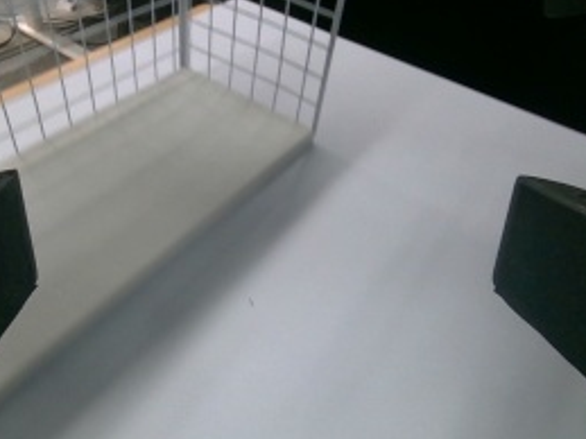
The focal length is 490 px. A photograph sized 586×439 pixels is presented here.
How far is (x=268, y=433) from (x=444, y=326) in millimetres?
133

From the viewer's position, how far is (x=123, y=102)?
16.20 inches

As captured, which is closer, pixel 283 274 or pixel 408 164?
pixel 283 274

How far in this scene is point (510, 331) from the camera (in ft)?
1.084

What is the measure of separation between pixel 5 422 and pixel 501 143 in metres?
0.449

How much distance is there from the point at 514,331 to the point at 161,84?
0.343 metres

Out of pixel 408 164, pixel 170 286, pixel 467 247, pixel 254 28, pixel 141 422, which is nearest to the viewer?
pixel 141 422

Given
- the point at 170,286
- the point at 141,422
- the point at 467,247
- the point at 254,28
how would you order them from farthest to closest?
the point at 254,28, the point at 467,247, the point at 170,286, the point at 141,422

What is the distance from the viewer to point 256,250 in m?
0.340

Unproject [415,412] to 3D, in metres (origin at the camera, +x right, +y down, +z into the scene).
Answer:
(0.065, 0.105, 0.279)

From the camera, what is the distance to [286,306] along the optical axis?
31.3 centimetres

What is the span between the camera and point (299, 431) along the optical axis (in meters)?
0.260

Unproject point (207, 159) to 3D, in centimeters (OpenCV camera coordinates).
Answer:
(-6.7, -4.6, 37.5)

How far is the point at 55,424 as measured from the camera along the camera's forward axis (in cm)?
23.9

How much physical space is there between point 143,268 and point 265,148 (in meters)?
0.150

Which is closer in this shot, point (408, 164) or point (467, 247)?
point (467, 247)

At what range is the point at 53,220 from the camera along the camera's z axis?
0.311 metres

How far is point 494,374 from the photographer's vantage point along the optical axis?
0.306m

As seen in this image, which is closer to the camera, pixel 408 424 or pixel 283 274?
pixel 408 424

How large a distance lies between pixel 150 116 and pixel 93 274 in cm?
16.8

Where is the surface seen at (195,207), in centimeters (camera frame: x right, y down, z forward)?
(-6.9, -0.9, 33.9)

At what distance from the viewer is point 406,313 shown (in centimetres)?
32.6

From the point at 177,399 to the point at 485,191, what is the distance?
0.980 ft
